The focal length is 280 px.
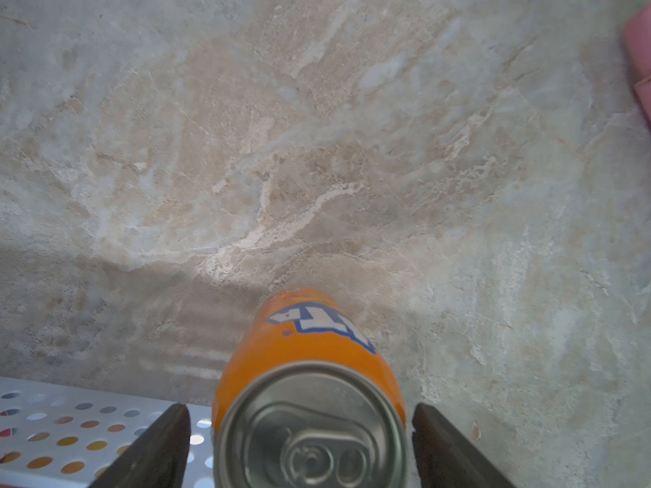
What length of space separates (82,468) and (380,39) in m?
0.277

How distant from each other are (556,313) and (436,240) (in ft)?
0.313

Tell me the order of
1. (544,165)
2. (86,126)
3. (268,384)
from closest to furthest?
(268,384) < (86,126) < (544,165)

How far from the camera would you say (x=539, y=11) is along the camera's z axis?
209 millimetres

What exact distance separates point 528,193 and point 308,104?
15.9cm

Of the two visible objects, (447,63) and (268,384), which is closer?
(268,384)

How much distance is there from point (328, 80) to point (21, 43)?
20.7cm

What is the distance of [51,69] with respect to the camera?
0.586ft

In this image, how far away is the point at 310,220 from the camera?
0.633ft

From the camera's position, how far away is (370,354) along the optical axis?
90 mm

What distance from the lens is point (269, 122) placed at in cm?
19.2

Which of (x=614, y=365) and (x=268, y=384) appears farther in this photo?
(x=614, y=365)

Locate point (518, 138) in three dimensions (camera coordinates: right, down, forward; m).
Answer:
(0.129, -0.066, 0.207)

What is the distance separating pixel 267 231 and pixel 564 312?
21.0 cm

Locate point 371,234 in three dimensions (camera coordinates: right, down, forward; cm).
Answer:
(3.0, -0.5, 19.7)

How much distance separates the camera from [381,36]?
20.0 cm

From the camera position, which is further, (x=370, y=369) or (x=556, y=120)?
(x=556, y=120)

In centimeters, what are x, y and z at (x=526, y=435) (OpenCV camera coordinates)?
(13.9, 12.5, 20.4)

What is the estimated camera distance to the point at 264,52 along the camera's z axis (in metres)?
0.193

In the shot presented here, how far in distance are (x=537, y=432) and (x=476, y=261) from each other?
4.71 inches

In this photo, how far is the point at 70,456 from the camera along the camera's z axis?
116 millimetres

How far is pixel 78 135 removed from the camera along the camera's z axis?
179mm

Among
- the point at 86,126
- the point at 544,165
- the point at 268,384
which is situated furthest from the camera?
the point at 544,165
